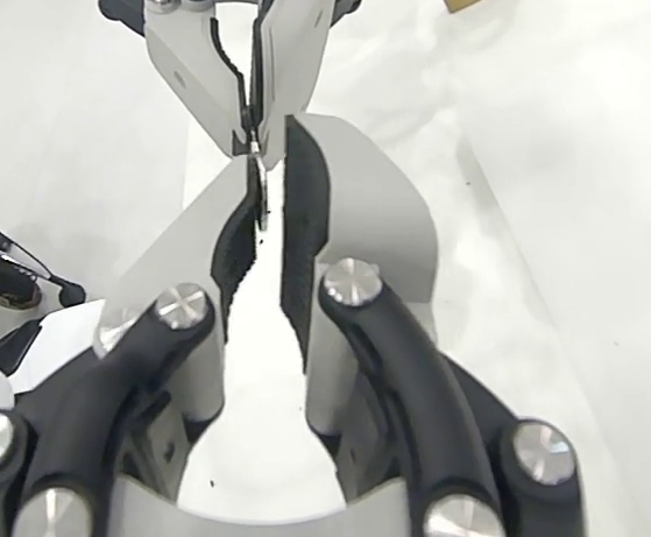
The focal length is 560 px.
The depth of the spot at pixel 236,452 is 0.31 meters.
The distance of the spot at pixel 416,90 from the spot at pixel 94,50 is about 2.25 meters.
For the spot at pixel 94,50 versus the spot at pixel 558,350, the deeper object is the spot at pixel 94,50.
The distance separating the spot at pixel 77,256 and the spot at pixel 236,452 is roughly 1.58 meters.
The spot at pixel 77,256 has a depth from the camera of 1.70 meters.
